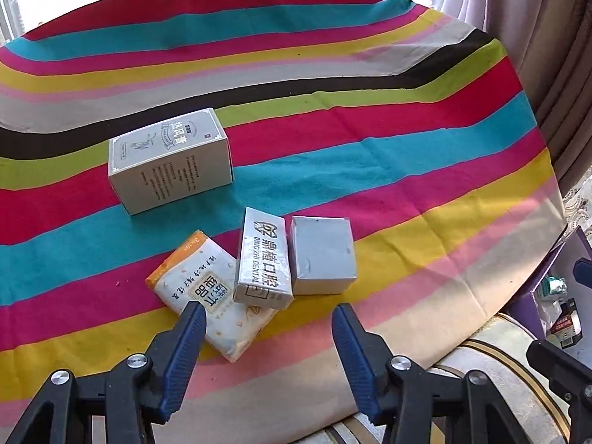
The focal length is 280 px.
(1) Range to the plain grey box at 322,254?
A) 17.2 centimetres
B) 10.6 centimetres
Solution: A)
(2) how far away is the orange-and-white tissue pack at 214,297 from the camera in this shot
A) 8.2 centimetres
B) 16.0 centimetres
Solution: B)
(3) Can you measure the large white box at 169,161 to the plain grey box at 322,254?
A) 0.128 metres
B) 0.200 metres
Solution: A)
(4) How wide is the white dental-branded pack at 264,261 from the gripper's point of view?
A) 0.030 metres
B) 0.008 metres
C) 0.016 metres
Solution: A)
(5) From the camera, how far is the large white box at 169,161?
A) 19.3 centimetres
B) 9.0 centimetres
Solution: A)
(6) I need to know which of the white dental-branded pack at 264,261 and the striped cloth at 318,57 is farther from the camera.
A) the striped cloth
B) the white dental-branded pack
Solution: A)
